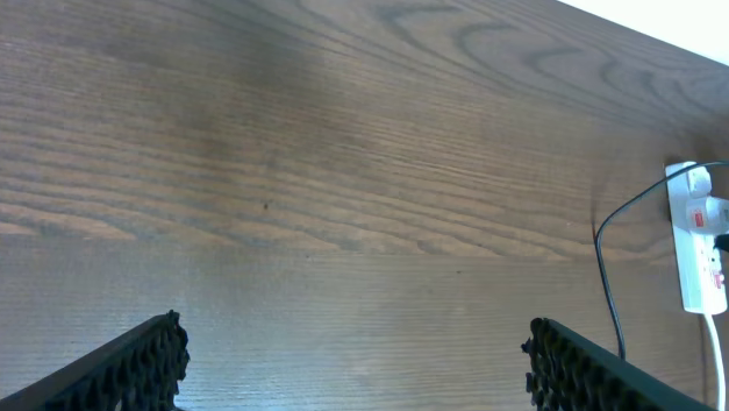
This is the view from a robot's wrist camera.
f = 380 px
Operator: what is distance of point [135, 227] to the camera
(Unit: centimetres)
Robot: roughly 28.2 centimetres
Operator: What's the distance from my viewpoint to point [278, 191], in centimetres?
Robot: roughly 32.8 centimetres
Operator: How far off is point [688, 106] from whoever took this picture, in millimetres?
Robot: roughly 596 millimetres
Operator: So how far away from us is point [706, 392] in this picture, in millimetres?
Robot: roughly 498 millimetres
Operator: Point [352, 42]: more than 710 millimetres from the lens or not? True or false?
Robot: false
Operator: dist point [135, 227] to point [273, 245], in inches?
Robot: roughly 4.1 inches
